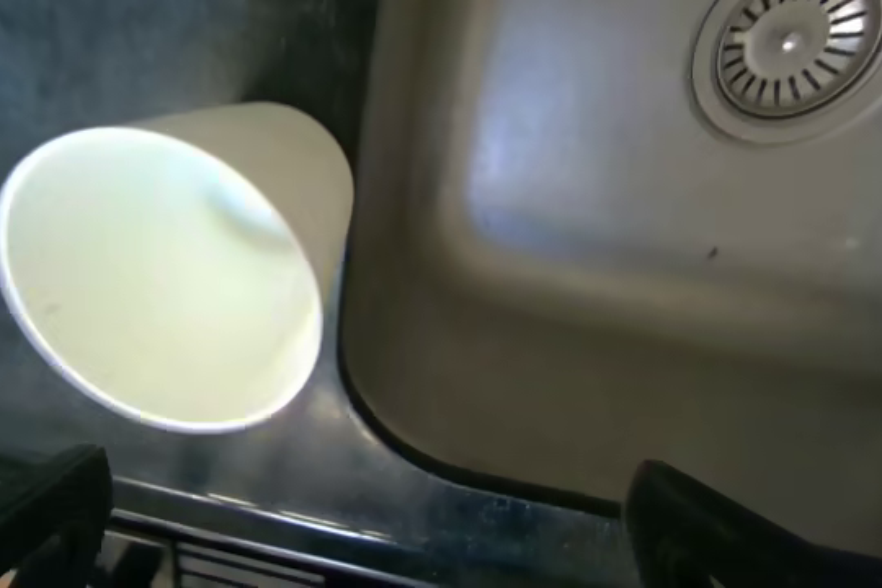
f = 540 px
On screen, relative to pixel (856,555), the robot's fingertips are higher.
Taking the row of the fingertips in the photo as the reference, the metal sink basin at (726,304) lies above it.
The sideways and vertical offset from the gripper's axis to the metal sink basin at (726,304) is 16.6 cm right and 4.9 cm down.
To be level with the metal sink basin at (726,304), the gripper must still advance 15.3 cm.
